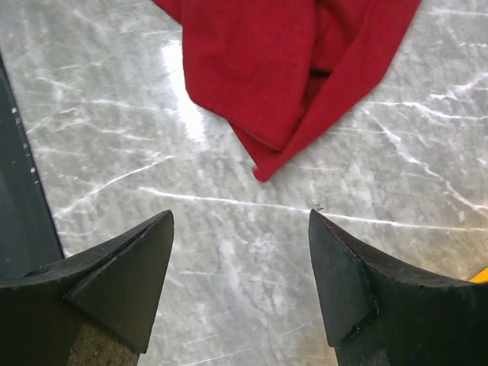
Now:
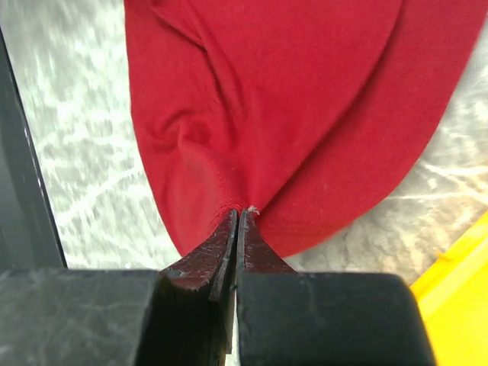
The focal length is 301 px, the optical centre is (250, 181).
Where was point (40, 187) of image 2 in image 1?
[34, 174]
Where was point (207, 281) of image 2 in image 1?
on the gripper
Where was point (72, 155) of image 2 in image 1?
[71, 141]
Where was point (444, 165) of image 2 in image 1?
[477, 199]
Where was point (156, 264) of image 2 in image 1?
hidden
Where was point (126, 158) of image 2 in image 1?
[136, 151]
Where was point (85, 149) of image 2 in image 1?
[86, 138]
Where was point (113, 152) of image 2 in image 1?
[120, 145]
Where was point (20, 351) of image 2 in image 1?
on the gripper
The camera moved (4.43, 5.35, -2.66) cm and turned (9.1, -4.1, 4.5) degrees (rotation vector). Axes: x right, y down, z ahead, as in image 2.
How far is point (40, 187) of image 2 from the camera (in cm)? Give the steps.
Same point in image 1: (34, 174)
Lens distortion: small
Corrected for the turn = (34, 174) rotated by (-9.1, 4.1, -4.5) degrees = (65, 237)
Disparity in y = 237 - 187 = 50 px
Pixels from centre = 237 - 181 = 56 px
Depth = (focal length * move down - pixels from centre * move ahead) / disparity = (301 * 5.35 - 56 * (-2.66)) / 50 = (1610.35 - (-148.96)) / 50 = 1759.31 / 50 = 35.2 cm
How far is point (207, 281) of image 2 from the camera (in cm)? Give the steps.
Same point in image 1: it moves with the camera, so can't triangulate
Estimated depth ≈ 6.7 cm
